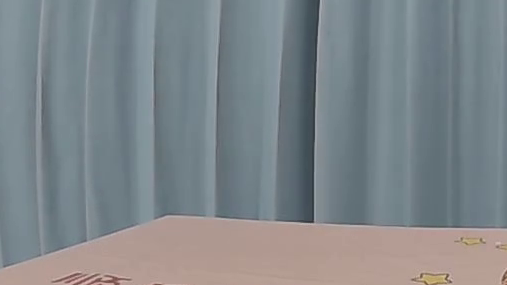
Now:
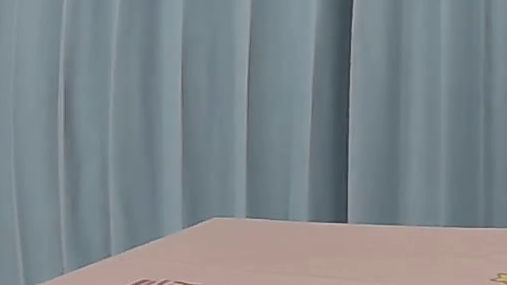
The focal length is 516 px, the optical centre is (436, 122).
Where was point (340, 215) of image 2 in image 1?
[305, 214]
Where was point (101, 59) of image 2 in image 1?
[77, 59]
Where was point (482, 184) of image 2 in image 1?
[450, 184]
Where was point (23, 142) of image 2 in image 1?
[3, 141]
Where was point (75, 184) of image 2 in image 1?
[52, 182]
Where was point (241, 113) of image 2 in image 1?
[211, 112]
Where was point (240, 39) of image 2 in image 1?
[210, 39]
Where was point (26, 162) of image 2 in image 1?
[6, 160]
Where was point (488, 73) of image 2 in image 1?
[455, 73]
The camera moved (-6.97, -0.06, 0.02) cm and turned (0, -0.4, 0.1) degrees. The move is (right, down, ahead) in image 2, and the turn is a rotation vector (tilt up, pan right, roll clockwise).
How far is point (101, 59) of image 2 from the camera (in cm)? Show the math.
In image 1: (77, 59)
Lens distortion: too large to triangulate
Depth by eye ≈ 126.8 cm
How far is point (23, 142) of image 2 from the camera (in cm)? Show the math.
In image 1: (3, 141)
Lens distortion: too large to triangulate
Depth by eye ≈ 129.1 cm
